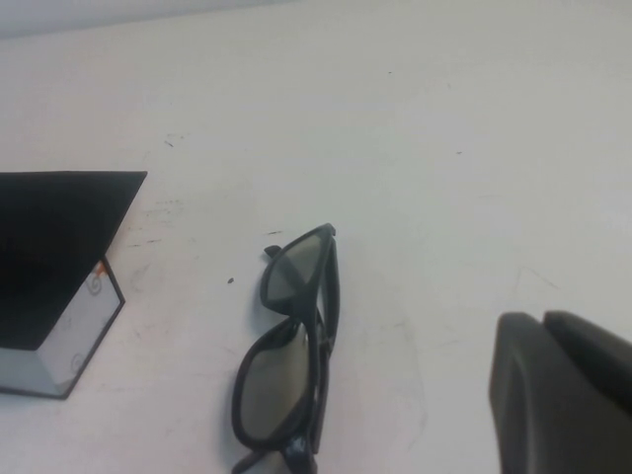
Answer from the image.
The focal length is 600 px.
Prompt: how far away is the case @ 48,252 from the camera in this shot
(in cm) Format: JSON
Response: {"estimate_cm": 32.9}

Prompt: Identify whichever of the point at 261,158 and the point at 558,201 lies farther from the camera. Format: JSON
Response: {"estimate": "point at 261,158"}

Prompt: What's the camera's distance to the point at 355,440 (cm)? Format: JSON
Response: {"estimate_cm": 26.6}

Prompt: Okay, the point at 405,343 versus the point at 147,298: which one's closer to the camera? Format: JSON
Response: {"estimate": "point at 405,343"}

